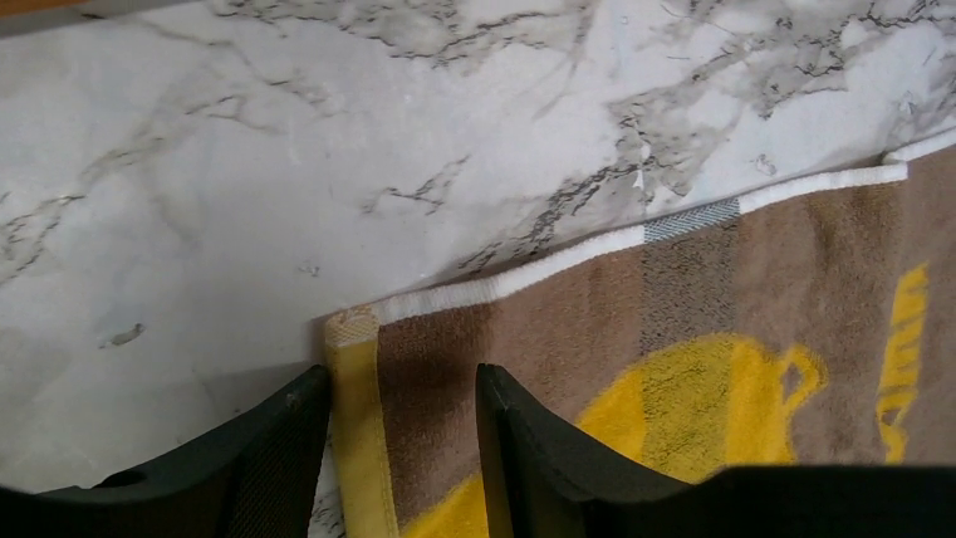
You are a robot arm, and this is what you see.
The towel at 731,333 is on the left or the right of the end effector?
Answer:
right
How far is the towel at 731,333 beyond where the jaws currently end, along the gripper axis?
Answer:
1.8 in
